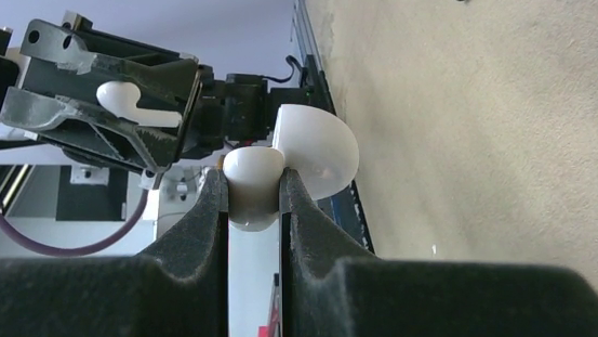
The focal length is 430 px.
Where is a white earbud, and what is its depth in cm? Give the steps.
Location: (117, 95)
Edge pixels: (100, 85), (170, 127)
Size in the image = sqrt((170 - 100)^2 + (127 - 85)^2) = 82 px
True size ≈ 3.1 cm
Distance from the camera = focal length * true size / size in the image = 430 * 3.1 / 82 = 16.3 cm
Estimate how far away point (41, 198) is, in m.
3.46
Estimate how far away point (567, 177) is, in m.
0.15
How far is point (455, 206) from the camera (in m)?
0.23
